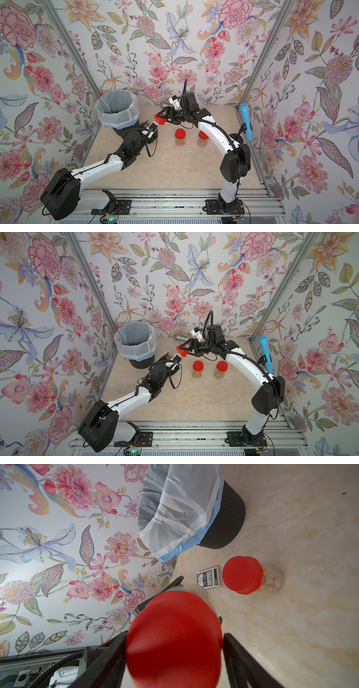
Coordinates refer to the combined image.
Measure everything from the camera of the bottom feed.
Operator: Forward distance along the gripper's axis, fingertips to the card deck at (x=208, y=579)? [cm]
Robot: 33.3 centimetres.
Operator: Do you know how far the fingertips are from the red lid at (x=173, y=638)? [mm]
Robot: 23 millimetres.
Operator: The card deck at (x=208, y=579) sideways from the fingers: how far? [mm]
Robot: Right by 116 millimetres.
